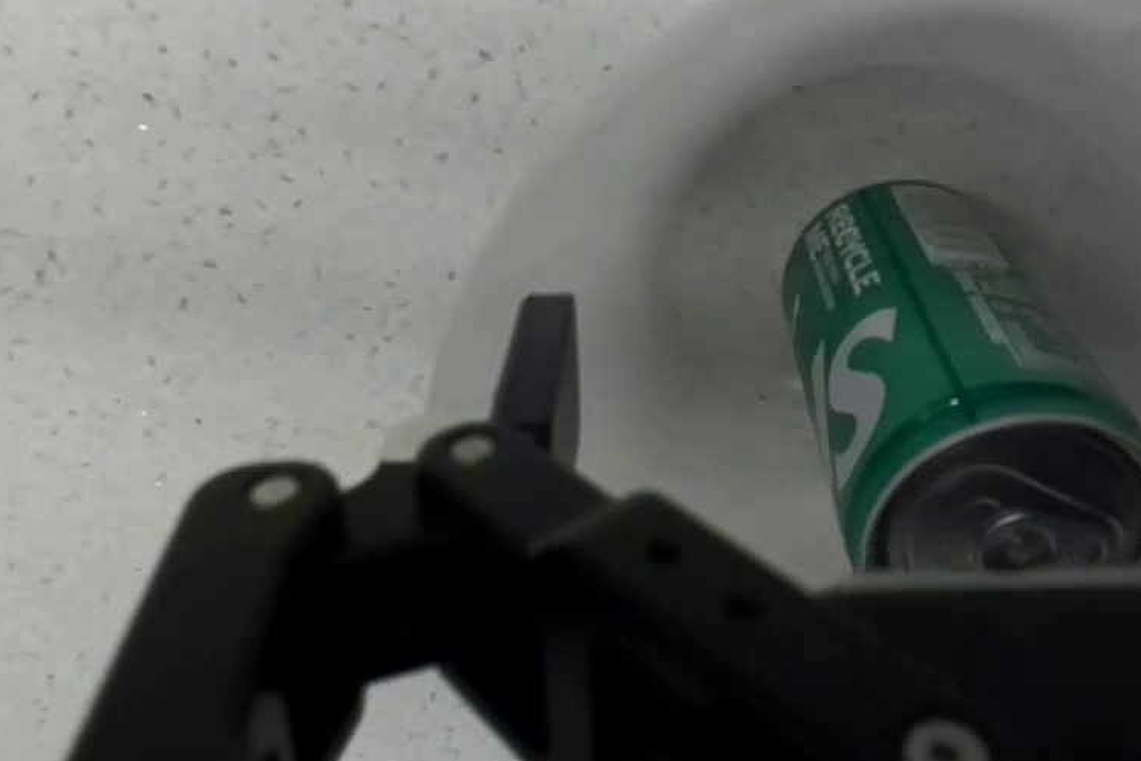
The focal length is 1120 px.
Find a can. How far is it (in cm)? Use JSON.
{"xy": [987, 452], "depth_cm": 18.0}
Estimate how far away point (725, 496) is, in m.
0.309
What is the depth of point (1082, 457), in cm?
18.0
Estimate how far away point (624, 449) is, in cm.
29.9
